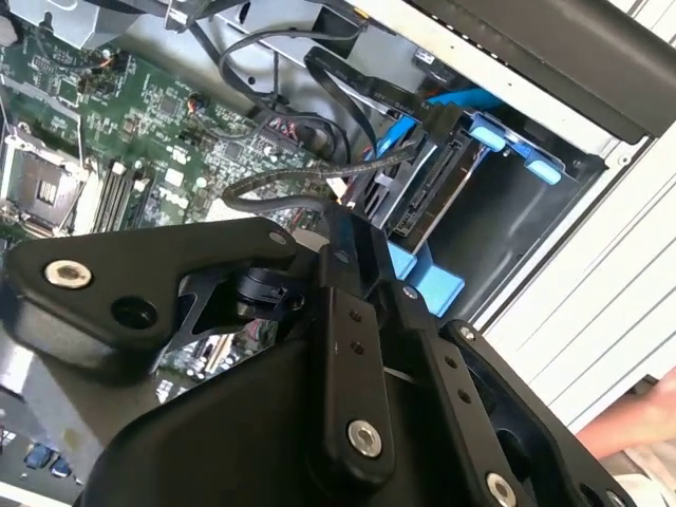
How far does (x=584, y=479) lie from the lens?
83mm

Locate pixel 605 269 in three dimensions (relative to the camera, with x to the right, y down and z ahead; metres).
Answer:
(0.246, 0.017, 0.379)

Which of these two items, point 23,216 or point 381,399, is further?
point 23,216

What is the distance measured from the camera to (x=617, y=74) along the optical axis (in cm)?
16.2

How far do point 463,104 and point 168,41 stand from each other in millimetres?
245

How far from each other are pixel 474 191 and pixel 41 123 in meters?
0.35

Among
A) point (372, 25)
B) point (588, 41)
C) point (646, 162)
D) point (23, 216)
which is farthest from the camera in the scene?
point (23, 216)

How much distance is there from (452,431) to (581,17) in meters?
0.16

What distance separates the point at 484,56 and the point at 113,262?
154 mm

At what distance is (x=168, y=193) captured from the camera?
359 mm

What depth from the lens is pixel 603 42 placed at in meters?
0.16

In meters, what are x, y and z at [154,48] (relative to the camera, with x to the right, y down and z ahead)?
(-0.141, -0.158, 0.321)

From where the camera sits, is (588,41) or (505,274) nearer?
(588,41)

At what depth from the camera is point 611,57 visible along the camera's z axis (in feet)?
0.53

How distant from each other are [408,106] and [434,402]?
100mm

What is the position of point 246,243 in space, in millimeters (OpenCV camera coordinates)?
(-22, -2, 103)

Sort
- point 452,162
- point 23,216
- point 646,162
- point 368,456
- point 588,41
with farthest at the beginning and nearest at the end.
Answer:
point 23,216 > point 646,162 > point 452,162 > point 588,41 > point 368,456

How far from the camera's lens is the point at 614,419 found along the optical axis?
540mm

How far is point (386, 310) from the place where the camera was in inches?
4.74

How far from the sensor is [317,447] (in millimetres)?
64

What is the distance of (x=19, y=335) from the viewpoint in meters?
0.07

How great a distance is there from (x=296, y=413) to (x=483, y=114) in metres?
0.16

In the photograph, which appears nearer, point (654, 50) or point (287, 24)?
point (654, 50)
